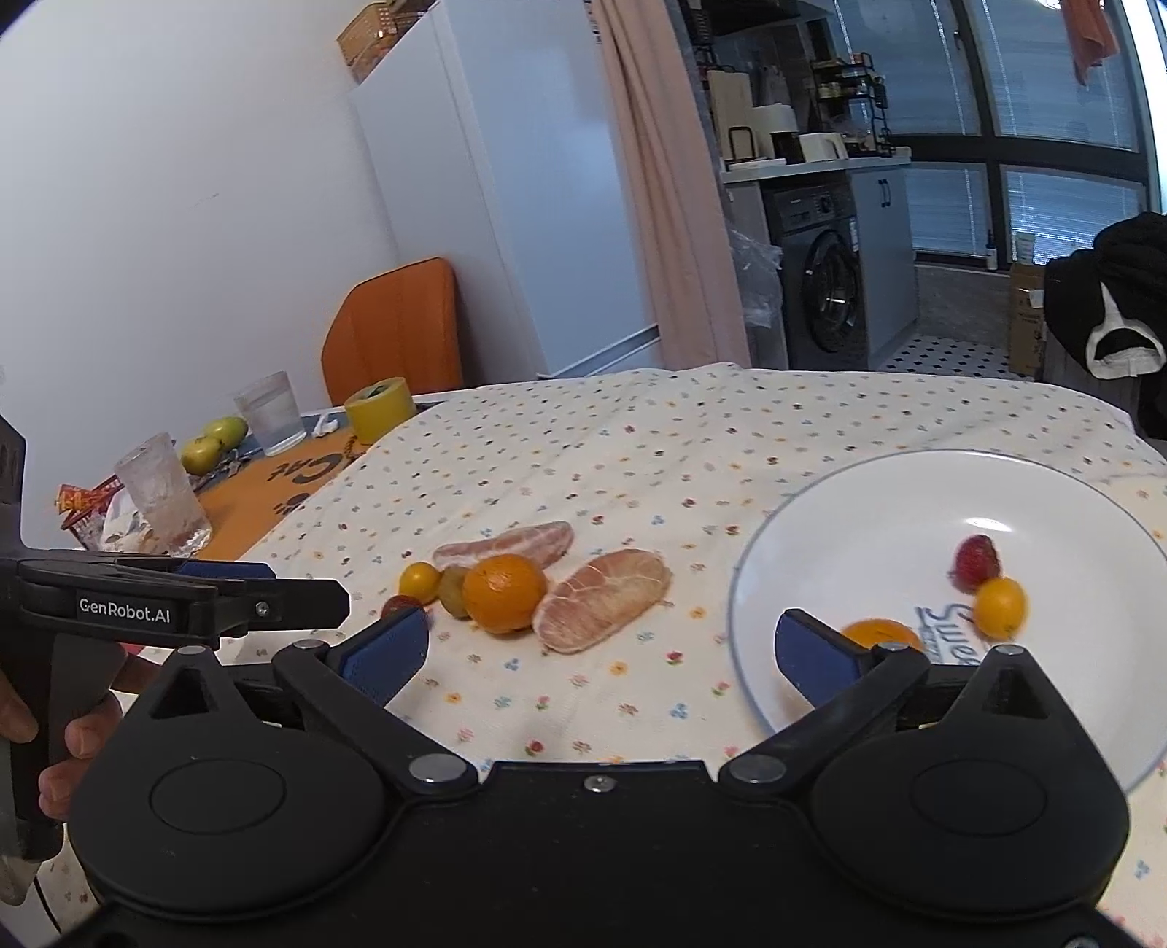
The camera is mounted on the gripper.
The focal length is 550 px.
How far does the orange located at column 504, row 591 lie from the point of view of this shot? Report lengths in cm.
Approximately 26.1 cm.
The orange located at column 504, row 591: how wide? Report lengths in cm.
Approximately 4.0 cm.
